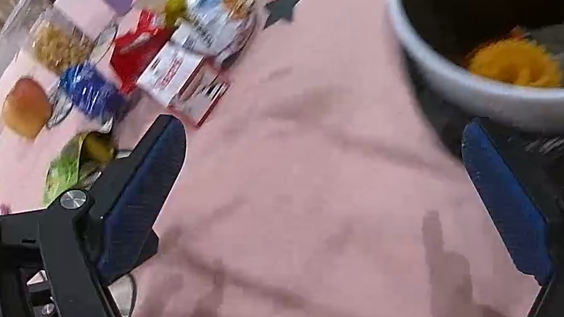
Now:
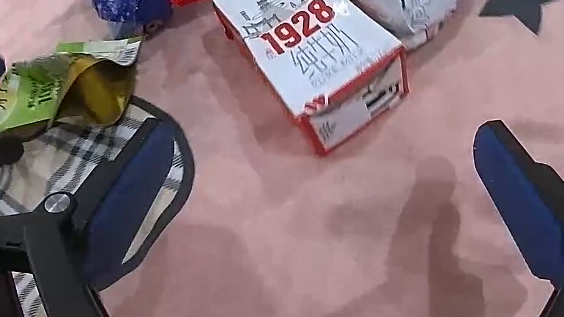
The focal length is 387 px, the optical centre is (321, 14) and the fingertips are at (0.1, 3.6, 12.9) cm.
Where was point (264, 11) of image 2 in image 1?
[157, 76]
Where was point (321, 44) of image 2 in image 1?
[177, 78]
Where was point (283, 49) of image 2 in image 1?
[164, 87]
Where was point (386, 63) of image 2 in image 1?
[198, 73]
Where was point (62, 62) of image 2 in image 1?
[75, 144]
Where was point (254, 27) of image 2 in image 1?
[154, 85]
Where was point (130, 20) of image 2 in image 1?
[105, 111]
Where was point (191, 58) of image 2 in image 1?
[141, 118]
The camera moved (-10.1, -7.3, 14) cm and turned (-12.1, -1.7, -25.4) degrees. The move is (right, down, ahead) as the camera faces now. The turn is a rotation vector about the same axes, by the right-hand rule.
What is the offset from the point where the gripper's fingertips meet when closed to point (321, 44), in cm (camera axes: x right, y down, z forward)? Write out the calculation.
In image 1: (177, 78)
Lens distortion: too large to triangulate
Estimated depth ≈ 14.4 cm
Right of the camera = (x − centre x) × depth / focal length = (321 − 321) × 14.4 / 387 = 0.0 cm
Down from the camera = (y − centre y) × depth / focal length = (44 − 14) × 14.4 / 387 = 1.1 cm
Offset = (right, down, depth) − fingertips = (0.0, 1.1, 14.4) − (0.1, 3.6, 12.9) = (-0.1, -2.5, 1.5) cm
Between the fingers? no
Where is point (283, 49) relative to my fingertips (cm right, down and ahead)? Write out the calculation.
In image 1: (164, 87)
Lens distortion: large, but it has little effect on this depth
Corrected for the turn = (164, 87) rotated by (12.1, 1.7, 25.4) degrees = (179, -64)
Parallax in y = -64 − 49 = -113 px
Pixels from centre = -64 − 14 = -78 px
Depth = (focal length × move down − pixels from centre × move ahead) / parallax = (387 × (-7.3) − (-78) × 14) / (-113) = (-2825.1 − (-1092)) / (-113) = -1733.1 / (-113) = 15.3 cm
Right of the camera = (x − centre x) × depth / focal length = (283 − 321) × 15.3 / 387 = -1.5 cm
Down from the camera = (y − centre y) × depth / focal length = (49 − 14) × 15.3 / 387 = 1.4 cm
Offset = (right, down, depth) − fingertips = (-1.5, 1.4, 15.3) − (0.1, 3.6, 12.9) = (-1.6, -2.2, 2.4) cm
Between the fingers? no
